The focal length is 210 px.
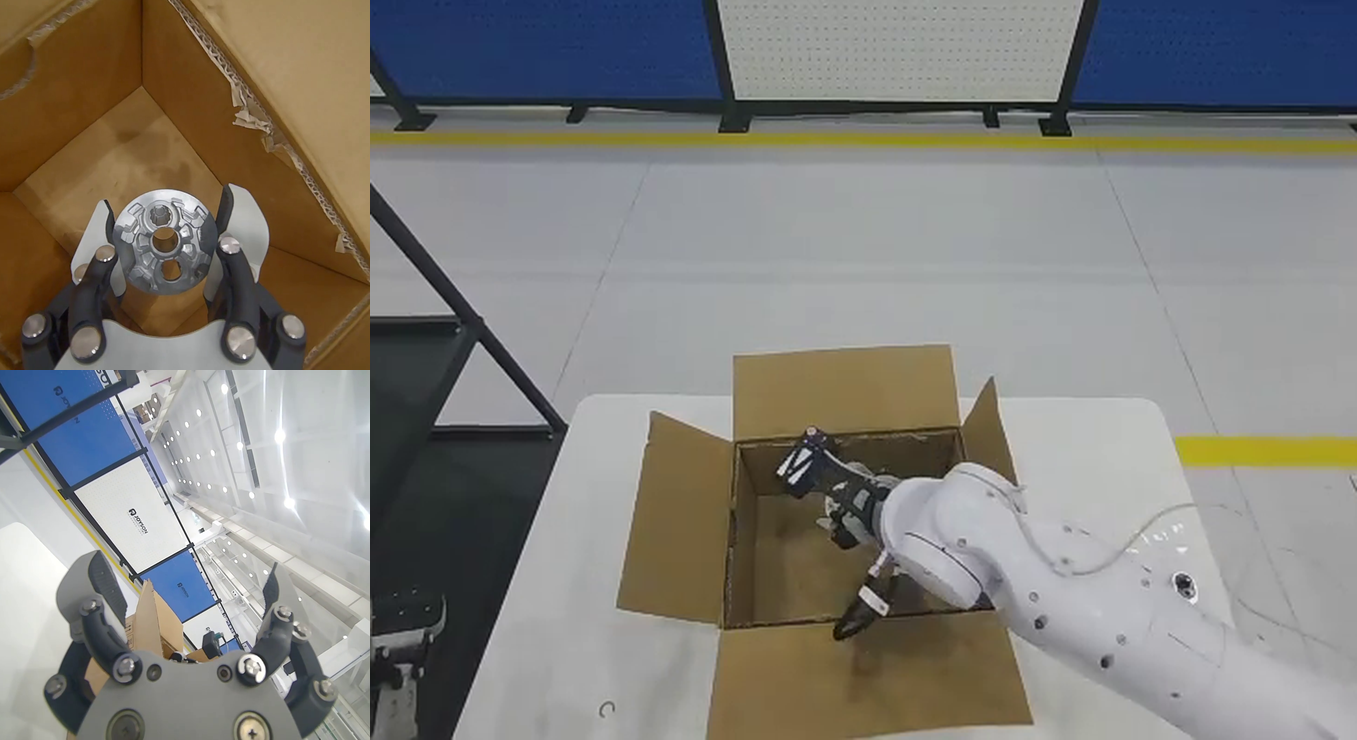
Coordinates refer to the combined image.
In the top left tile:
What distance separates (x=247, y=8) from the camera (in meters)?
0.132

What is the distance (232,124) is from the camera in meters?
0.176

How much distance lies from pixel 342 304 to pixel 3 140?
325 mm

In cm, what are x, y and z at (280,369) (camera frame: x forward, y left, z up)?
(6.1, -3.0, -5.7)

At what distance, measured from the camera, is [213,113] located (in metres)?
0.187

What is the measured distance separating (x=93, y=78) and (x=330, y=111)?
0.635ft

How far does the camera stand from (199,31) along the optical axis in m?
0.135

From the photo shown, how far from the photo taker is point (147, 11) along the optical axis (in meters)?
0.153

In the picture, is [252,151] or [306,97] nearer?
[306,97]

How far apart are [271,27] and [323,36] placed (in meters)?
0.036

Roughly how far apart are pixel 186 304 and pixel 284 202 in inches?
7.73

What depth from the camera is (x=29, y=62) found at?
0.411 ft

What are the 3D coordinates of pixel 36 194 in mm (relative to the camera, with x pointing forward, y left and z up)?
(253, 189, -14)

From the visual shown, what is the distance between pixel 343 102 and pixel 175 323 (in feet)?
1.021

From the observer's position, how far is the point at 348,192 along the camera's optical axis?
151 mm

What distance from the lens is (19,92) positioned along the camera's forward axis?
13.6cm

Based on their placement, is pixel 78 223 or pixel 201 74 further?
pixel 78 223

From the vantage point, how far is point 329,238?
0.178 m

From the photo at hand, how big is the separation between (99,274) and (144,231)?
0.038m

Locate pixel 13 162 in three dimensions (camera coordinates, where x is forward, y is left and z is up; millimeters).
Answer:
(201, 175, 22)

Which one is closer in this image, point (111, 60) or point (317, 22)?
point (317, 22)

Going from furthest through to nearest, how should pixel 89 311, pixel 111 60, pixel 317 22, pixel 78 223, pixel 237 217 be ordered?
pixel 78 223, pixel 111 60, pixel 317 22, pixel 237 217, pixel 89 311

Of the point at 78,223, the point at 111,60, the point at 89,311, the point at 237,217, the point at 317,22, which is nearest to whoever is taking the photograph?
the point at 89,311
